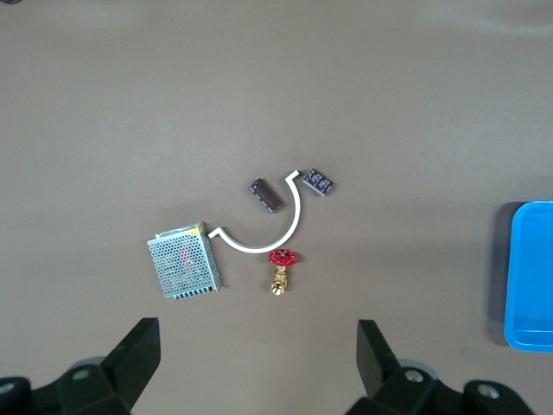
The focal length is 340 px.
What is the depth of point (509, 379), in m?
0.617
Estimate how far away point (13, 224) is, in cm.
65.0
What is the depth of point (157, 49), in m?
0.596
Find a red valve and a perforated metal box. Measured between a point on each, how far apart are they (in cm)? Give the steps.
Red valve: at (279, 257), depth ≈ 58.9 cm
Perforated metal box: at (183, 258), depth ≈ 59.7 cm
Difference in the image plane ≈ 17.1 cm
Depth difference = 59.7 - 58.9 = 0.8 cm
Straight-line distance = √(difference in the image plane² + depth difference²) = √(17.1² + 0.8²) = 17.1 cm
